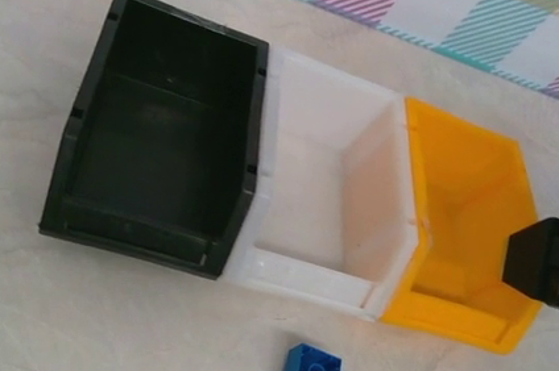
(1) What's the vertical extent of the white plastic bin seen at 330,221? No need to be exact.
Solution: about 0.08 meters
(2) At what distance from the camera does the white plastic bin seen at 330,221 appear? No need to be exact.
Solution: about 0.44 meters
